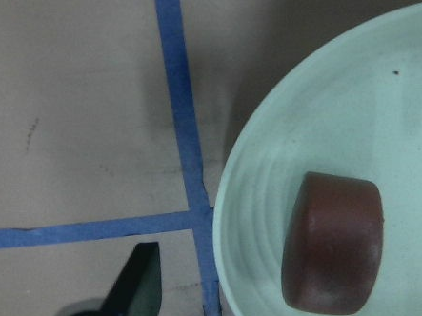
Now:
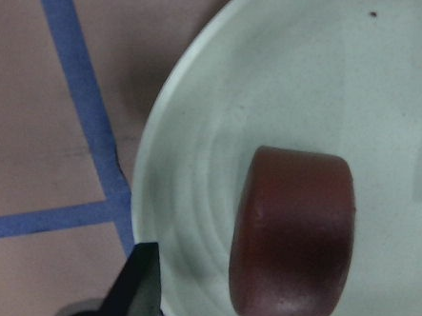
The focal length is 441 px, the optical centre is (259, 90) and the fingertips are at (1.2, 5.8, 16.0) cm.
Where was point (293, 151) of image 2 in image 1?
[333, 176]
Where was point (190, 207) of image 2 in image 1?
[251, 221]
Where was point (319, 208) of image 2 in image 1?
[354, 223]
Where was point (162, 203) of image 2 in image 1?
[234, 214]
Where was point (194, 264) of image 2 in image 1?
[251, 268]
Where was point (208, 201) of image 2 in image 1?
[263, 215]
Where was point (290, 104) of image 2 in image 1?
[331, 139]
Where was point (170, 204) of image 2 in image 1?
[237, 217]
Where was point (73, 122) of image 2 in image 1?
[173, 146]
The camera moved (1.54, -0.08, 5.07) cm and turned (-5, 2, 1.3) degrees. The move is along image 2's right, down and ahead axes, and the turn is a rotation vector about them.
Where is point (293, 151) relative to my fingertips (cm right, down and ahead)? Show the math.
In image 1: (333, 176)
Lens distortion: small
With the camera's turn undone = (333, 176) rotated by (5, -2, -1.3) degrees = (318, 135)
Disparity in x = 318 - 293 = 25 px
Pixels from centre = 318 - 259 = 59 px
Depth = (focal length * move right - pixels from centre * move ahead) / disparity = (441 * 1.54 - 59 * 5.07) / 25 = (679.14 - 299.13) / 25 = 380.01 / 25 = 15.2 cm
Right of the camera = (x - centre x) * depth / focal length = (293 - 259) * 15.2 / 441 = 1.2 cm
Down from the camera = (y - centre y) * depth / focal length = (151 - 90) * 15.2 / 441 = 2.1 cm
Offset = (right, down, depth) - fingertips = (1.2, 2.1, 15.2) - (1.2, 5.8, 16.0) = (0.0, -3.7, -0.8) cm
Between the fingers? no
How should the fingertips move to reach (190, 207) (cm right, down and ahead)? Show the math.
In image 1: (251, 221)
Lens distortion: small
With the camera's turn undone = (251, 221) rotated by (5, -2, -1.3) degrees = (238, 181)
Disparity in x = 238 - 190 = 48 px
Pixels from centre = 238 - 259 = -21 px
Depth = (focal length * move right - pixels from centre * move ahead) / disparity = (441 * 1.54 - (-21) * 5.07) / 48 = (679.14 - (-106.47)) / 48 = 785.61 / 48 = 16.4 cm
Right of the camera = (x - centre x) * depth / focal length = (190 - 259) * 16.4 / 441 = -2.6 cm
Down from the camera = (y - centre y) * depth / focal length = (207 - 90) * 16.4 / 441 = 4.4 cm
Offset = (right, down, depth) - fingertips = (-2.6, 4.4, 16.4) - (1.2, 5.8, 16.0) = (-3.8, -1.4, 0.4) cm
Between the fingers? maybe
